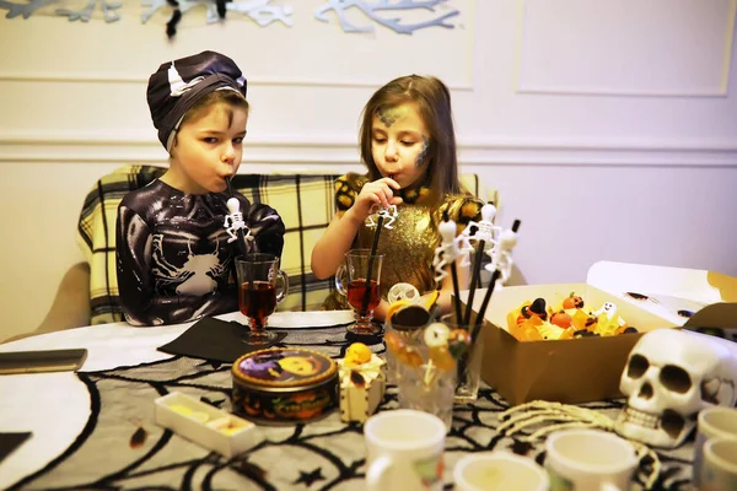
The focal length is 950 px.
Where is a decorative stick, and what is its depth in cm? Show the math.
Location: (489, 292)
Edge pixels: (472, 340), (517, 220)
Apparent size = √((517 − 472)² + (340 − 220)²) = 128 px
True size ≈ 18.5 cm
Distance from the camera = focal length × true size / apparent size = 950 × 18.5 / 128 = 137.3 cm
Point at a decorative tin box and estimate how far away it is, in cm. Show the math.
Location: (284, 384)
Edge pixels: (233, 387), (337, 382)
Apparent size = √((337 − 233)² + (387 − 382)²) = 104 px
True size ≈ 14.5 cm
Distance from the camera = focal length × true size / apparent size = 950 × 14.5 / 104 = 132.5 cm
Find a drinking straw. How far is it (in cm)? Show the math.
Location: (453, 276)
Edge pixels: (446, 210), (460, 322)
Apparent size = √((460 − 446)² + (322 − 210)²) = 113 px
True size ≈ 16.1 cm
Distance from the camera = focal length × true size / apparent size = 950 × 16.1 / 113 = 135.4 cm
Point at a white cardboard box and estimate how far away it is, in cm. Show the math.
Location: (205, 424)
Edge pixels: (155, 403), (257, 443)
Apparent size = √((257 − 155)² + (443 − 403)²) = 110 px
True size ≈ 14.6 cm
Distance from the camera = focal length × true size / apparent size = 950 × 14.6 / 110 = 126.1 cm
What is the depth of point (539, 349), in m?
1.344
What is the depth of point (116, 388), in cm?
142.1
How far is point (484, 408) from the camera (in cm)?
137.6
